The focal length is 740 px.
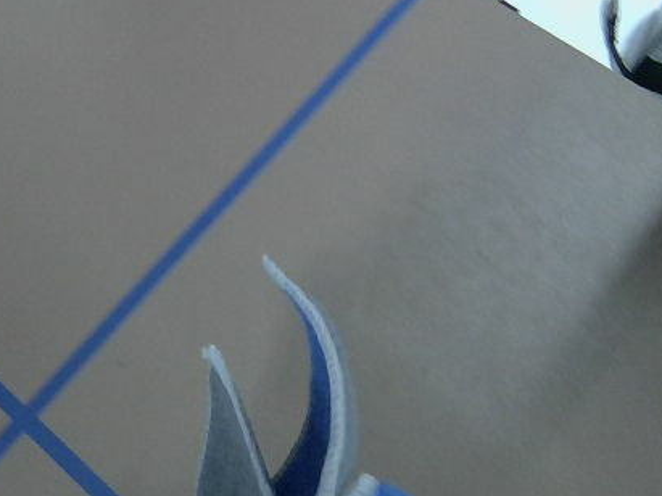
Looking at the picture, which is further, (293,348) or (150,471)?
(293,348)

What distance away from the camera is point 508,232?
461 millimetres

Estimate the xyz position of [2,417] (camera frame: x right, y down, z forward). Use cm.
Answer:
(-18.4, 9.6, 40.9)

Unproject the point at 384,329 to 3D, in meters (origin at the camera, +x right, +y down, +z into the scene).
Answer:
(0.030, 0.047, 0.437)

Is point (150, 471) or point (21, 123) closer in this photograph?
point (150, 471)

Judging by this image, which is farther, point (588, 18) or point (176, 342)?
point (588, 18)

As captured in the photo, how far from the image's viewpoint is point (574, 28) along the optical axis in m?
0.631

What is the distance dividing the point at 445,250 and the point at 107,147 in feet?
0.729

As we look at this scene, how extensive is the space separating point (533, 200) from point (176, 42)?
0.255m

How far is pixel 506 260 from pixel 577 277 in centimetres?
4.1

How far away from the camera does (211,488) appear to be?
0.784ft

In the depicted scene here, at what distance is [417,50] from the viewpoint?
1.643 feet

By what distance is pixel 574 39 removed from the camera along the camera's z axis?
2.058 ft

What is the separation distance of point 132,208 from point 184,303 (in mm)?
70

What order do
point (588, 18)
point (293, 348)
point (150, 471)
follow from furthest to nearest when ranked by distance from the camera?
point (588, 18), point (293, 348), point (150, 471)

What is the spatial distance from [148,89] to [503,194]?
23.8cm

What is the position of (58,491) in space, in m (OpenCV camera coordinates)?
(-0.147, 0.132, 0.398)

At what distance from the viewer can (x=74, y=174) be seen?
0.460 meters

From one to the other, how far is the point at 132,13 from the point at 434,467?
35.2 centimetres

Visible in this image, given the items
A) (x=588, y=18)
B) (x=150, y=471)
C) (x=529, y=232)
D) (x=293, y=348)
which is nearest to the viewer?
(x=150, y=471)

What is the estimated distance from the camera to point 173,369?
0.423m

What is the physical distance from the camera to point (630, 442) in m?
0.424

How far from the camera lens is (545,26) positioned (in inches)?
24.82
